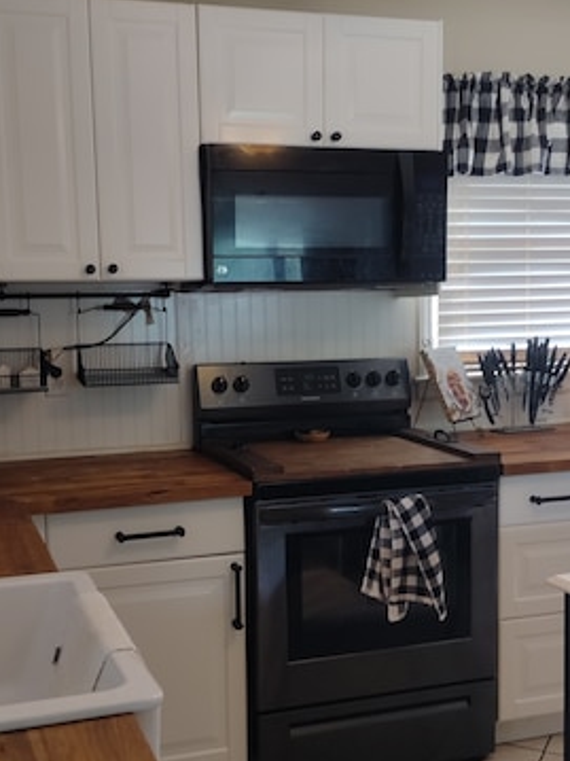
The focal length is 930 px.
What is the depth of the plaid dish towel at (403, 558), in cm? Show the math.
Edges: (395, 498), (402, 620)
Actual span ≈ 32.7 cm
Span in pixels = √((402 − 395)² + (620 − 498)²) = 122 px
Depth = focal length × actual span / span in pixels = 930 × 32.7 / 122 = 249.3 cm
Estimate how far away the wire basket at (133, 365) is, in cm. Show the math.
Edges: (76, 366), (178, 362)
Actual span ≈ 32.0 cm
Span in pixels = √((178 − 76)² + (366 − 362)²) = 102 px
Depth = focal length × actual span / span in pixels = 930 × 32.0 / 102 = 291.8 cm
